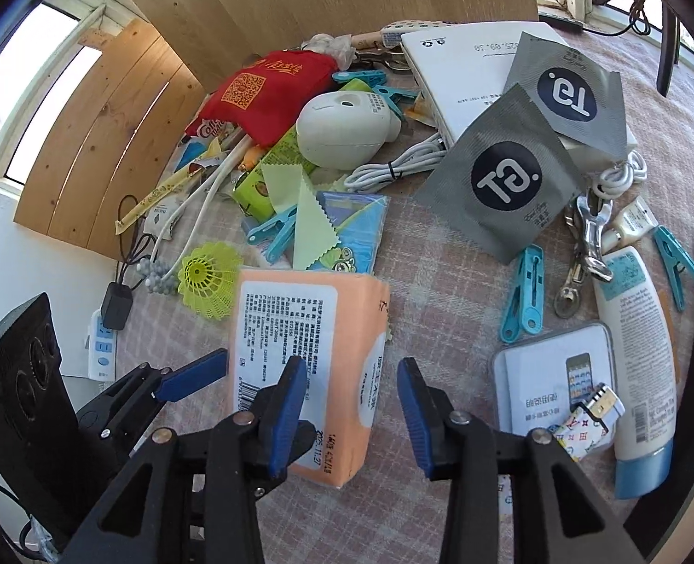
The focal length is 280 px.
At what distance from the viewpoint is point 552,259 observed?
13.2 cm

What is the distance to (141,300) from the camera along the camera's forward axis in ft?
1.073

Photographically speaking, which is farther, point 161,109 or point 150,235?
point 161,109

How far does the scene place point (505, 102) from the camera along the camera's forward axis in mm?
86

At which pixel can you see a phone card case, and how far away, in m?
(552, 375), 0.100 m

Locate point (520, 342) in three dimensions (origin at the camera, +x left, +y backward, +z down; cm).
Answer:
(-8.3, -11.5, 2.9)

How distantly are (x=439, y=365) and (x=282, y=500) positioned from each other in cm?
16.0

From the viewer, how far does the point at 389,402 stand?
0.156m

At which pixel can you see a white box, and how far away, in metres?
(465, 62), 0.119 metres

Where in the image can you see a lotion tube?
(640, 380)

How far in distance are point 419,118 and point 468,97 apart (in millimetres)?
72

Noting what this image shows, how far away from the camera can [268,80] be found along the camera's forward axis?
0.194 meters

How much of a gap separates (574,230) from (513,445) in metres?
0.121

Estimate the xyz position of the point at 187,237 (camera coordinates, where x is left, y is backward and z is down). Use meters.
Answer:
(0.187, -0.291, -0.053)

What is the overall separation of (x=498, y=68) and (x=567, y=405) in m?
0.183

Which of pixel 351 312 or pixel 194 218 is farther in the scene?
pixel 194 218

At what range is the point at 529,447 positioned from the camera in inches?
2.33

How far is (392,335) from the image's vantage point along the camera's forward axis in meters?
0.165

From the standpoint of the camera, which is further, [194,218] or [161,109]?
[161,109]

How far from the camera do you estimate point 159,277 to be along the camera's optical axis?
0.248m
